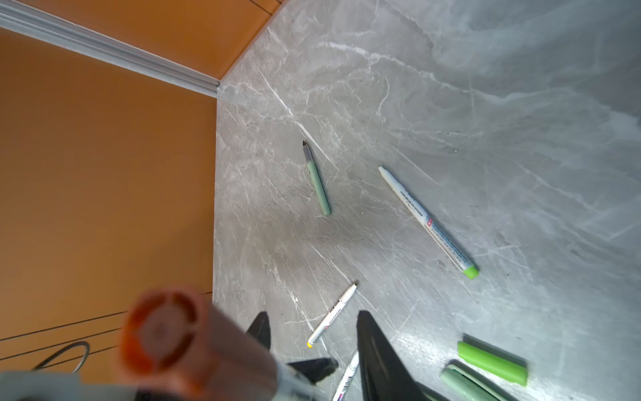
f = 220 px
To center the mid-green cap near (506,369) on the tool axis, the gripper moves 0.141 m to the right and 0.093 m down.
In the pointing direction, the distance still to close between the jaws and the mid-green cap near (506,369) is 0.033 m.
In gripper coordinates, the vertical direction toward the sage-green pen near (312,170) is down.
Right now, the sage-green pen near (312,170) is 0.251 m from the gripper tips.
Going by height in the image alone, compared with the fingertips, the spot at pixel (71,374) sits lower.
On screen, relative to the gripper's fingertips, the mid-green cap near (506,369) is lower.
